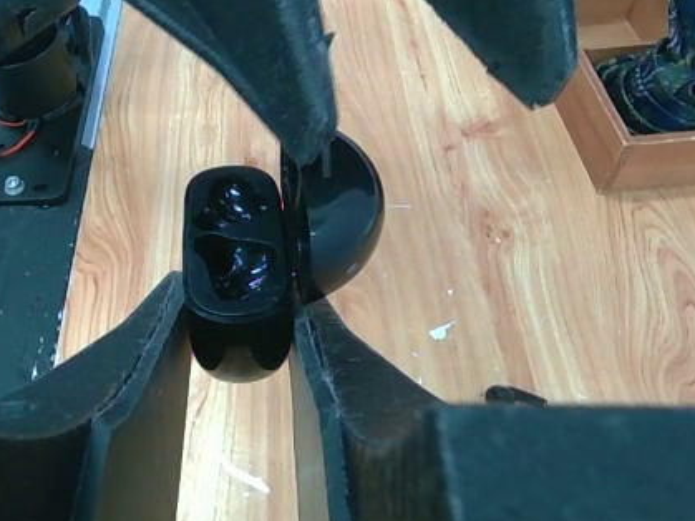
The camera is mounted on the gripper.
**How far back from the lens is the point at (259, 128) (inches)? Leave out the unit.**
18.5

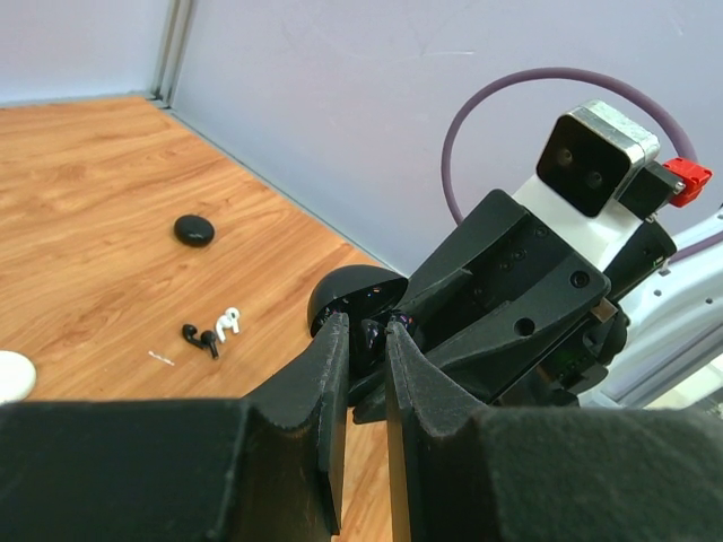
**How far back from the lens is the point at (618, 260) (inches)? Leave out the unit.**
10.2

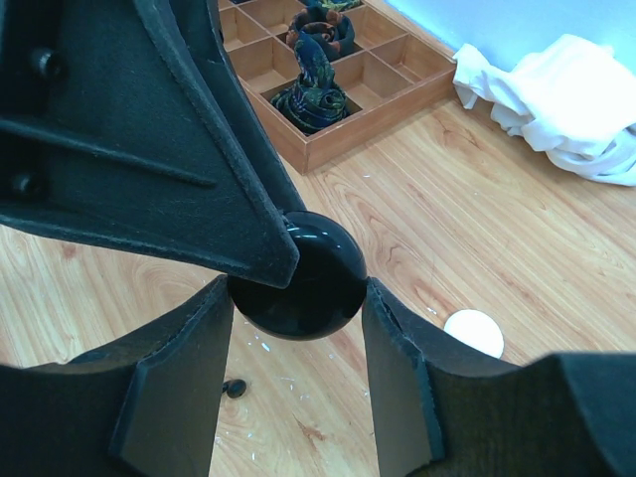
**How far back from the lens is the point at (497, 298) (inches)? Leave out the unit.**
14.4

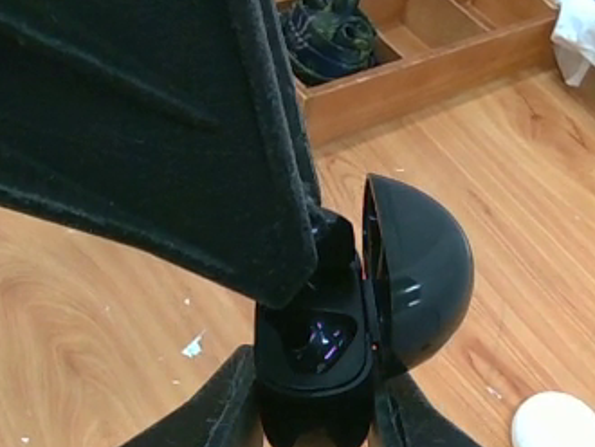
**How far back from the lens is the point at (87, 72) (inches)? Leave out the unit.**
3.9

